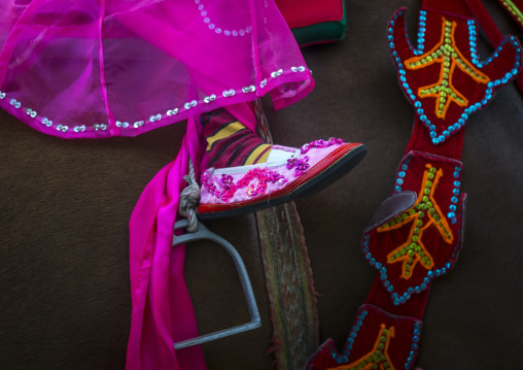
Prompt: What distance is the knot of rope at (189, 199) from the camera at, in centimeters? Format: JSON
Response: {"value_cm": 102.5}

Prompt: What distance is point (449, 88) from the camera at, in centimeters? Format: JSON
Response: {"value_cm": 108.9}

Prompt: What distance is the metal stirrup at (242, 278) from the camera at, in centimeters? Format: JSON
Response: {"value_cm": 102.4}

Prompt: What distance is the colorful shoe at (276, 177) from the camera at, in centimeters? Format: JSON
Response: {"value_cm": 96.2}

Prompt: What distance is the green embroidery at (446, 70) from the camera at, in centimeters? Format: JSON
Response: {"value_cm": 109.4}

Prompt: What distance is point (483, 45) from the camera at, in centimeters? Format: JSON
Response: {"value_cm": 115.2}

